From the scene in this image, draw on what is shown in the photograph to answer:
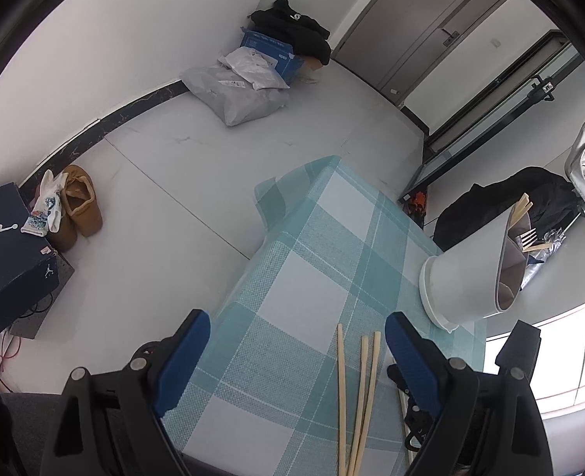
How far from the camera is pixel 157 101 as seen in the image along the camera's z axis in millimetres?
738

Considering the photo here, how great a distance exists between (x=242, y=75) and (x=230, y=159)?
1.370 feet

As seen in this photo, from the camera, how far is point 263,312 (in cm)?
18.4

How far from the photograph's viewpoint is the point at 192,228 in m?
0.621

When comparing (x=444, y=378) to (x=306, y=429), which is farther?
(x=306, y=429)

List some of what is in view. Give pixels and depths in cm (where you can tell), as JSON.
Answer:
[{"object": "white utensil holder", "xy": [463, 278], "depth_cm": 22.3}, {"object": "dark shoe box", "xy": [12, 258]}, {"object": "blue box", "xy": [284, 60], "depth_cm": 90.4}, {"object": "black bag", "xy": [490, 207], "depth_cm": 43.5}]

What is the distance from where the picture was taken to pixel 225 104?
0.774 metres

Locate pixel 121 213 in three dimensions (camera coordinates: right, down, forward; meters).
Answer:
(-0.475, -0.076, 0.544)

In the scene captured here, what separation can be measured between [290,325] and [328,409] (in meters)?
0.085

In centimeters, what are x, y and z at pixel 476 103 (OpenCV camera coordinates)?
(151.2, -115.3, 130.5)

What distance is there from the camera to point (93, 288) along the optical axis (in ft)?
1.422

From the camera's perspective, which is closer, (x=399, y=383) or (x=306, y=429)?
(x=306, y=429)

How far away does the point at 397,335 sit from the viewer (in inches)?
3.63

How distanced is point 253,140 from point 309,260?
2.544ft

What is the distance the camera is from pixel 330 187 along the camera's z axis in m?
0.288

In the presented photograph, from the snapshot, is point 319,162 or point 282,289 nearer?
point 282,289

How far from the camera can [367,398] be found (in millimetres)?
185

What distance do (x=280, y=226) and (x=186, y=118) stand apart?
0.810 meters
